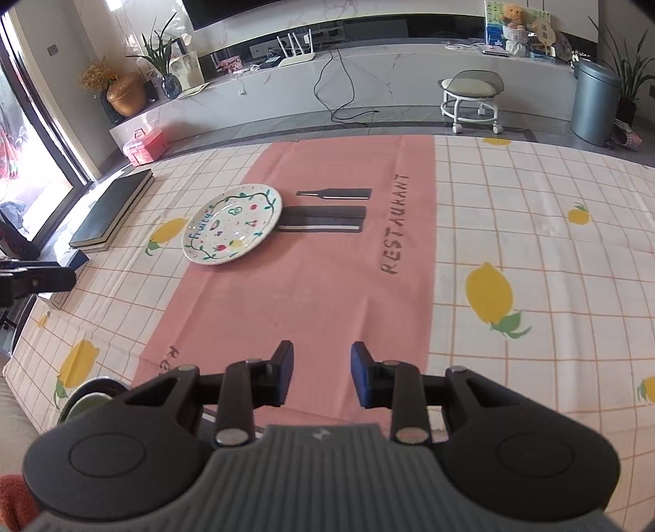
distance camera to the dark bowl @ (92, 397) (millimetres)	165
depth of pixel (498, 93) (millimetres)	985
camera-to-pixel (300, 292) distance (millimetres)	305
